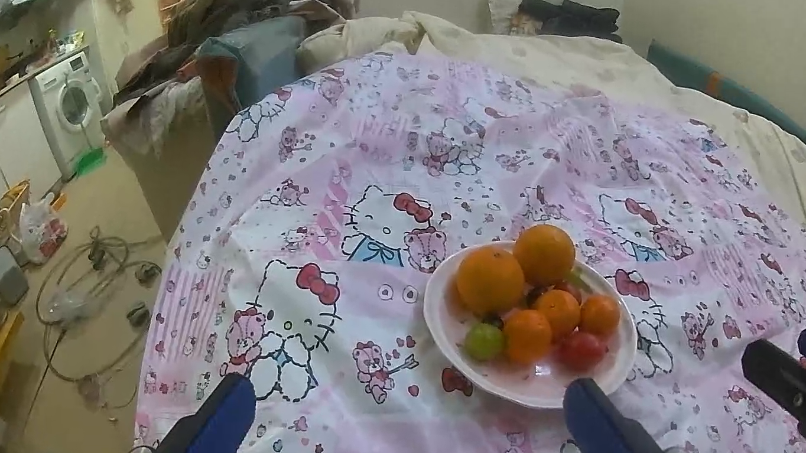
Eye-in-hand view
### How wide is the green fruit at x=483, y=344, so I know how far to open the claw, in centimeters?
3.2 centimeters

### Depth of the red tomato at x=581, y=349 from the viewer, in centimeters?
27.2 centimeters

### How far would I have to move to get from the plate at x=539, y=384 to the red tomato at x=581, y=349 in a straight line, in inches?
1.8 inches

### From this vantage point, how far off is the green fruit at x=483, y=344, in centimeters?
28.1 centimeters

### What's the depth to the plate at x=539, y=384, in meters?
0.272 meters

